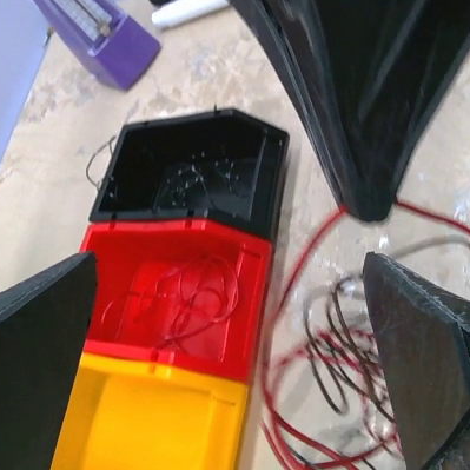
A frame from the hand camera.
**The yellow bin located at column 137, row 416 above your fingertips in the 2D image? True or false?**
False.

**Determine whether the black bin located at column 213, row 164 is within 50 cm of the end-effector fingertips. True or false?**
True.

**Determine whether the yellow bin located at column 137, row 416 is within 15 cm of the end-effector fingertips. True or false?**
False.

